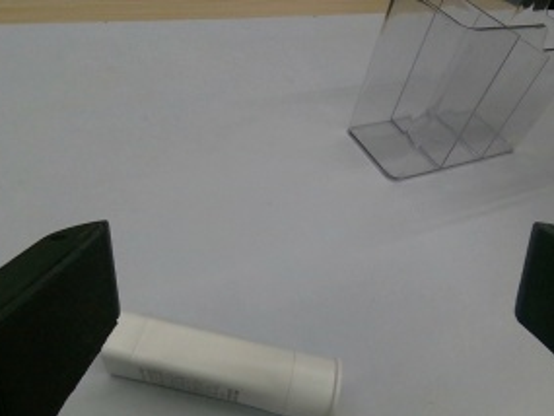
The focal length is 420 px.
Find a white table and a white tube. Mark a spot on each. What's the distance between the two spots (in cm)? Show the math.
White table: at (172, 146), depth ≈ 25.9 cm
White tube: at (222, 368), depth ≈ 15.6 cm
Difference across the image ≈ 11.4 cm
Depth difference = 25.9 - 15.6 = 10.3 cm
Total distance = √(difference across the image² + depth difference²) = √(11.4² + 10.3²) = 15.4 cm
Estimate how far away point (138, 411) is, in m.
0.16
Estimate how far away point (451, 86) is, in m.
0.23
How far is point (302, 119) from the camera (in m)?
0.30
